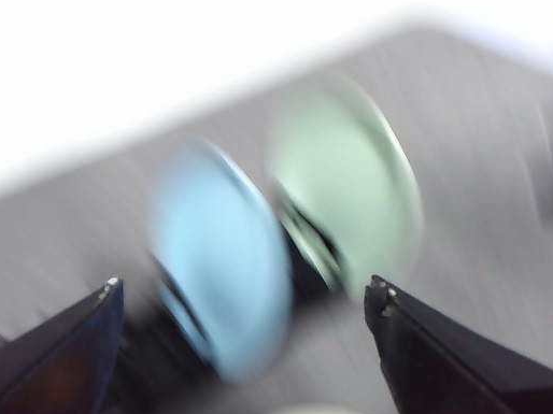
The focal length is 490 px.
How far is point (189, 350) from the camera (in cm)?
49.0
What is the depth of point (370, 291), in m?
0.133
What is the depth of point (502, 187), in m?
0.625
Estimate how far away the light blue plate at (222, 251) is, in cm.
48.8
